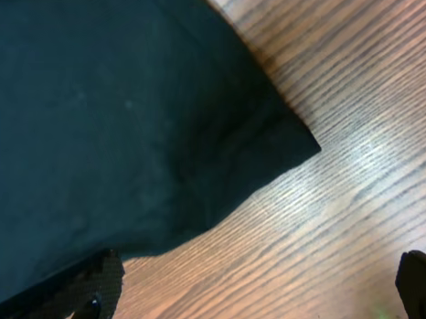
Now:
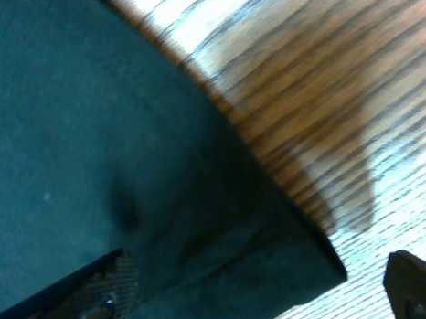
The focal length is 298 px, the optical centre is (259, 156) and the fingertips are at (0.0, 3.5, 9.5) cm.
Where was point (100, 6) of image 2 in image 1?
out of view
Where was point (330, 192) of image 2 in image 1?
[311, 99]
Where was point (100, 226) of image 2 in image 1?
[162, 124]
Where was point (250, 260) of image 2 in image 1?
[263, 137]
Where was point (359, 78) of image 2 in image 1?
[328, 22]
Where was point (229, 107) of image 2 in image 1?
[248, 41]
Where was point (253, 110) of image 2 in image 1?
[263, 43]
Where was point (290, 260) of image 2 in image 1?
[286, 135]
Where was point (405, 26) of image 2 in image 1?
out of view
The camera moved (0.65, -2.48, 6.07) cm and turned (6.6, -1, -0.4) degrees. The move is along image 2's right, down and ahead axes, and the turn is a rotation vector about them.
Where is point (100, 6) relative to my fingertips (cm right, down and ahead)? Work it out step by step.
Match in image 1: out of view, so can't triangulate
Estimated depth ~ 8.3 cm
Right of the camera = (x - centre x) * depth / focal length = (100 - 259) * 8.3 / 298 = -4.4 cm
Down from the camera = (y - centre y) * depth / focal length = (6 - 156) * 8.3 / 298 = -4.2 cm
Offset = (right, down, depth) - fingertips = (-4.4, -4.2, 8.3) - (0.0, 3.5, 9.5) = (-4.4, -7.7, -1.2) cm
Between the fingers? no
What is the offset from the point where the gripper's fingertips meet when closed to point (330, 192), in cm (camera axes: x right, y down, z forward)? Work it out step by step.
Match in image 1: (311, 99)
Lens distortion: small
With the camera's turn undone = (311, 99) rotated by (-6.6, 1, 0.4) degrees = (316, 134)
Shift in y = 134 - 192 = -58 px
Pixels from centre = 134 - 156 = -22 px
Depth = (focal length * move down - pixels from centre * move ahead) / shift = (298 * (-2.48) - (-22) * 6.07) / (-58) = (-739.04 - (-133.54)) / (-58) = -605.5 / (-58) = 10.4 cm
Right of the camera = (x - centre x) * depth / focal length = (330 - 259) * 10.4 / 298 = 2.5 cm
Down from the camera = (y - centre y) * depth / focal length = (192 - 156) * 10.4 / 298 = 1.3 cm
Offset = (right, down, depth) - fingertips = (2.5, 1.3, 10.4) - (0.0, 3.5, 9.5) = (2.5, -2.2, 0.9) cm
Between the fingers? no
